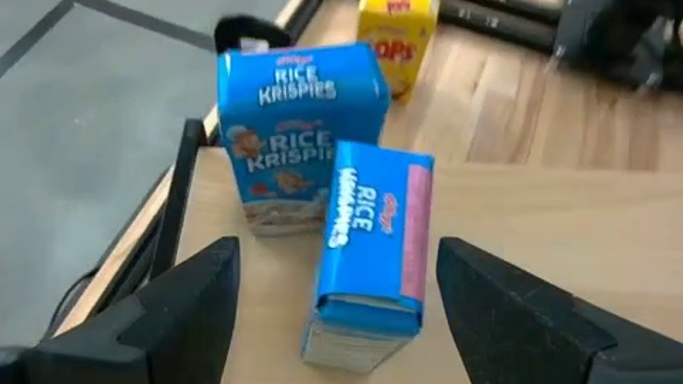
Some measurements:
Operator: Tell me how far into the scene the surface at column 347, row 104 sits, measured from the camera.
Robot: 19.8 centimetres
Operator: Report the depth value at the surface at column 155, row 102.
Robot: 157.5 centimetres
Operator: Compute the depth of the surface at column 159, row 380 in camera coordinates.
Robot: 5.8 centimetres
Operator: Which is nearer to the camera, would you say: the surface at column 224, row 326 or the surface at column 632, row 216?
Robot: The surface at column 224, row 326
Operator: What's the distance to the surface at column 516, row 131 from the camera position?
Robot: 54.9 centimetres
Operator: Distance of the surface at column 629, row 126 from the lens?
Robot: 56.5 centimetres
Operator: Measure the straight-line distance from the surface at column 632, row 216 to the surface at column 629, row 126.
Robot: 29.1 centimetres
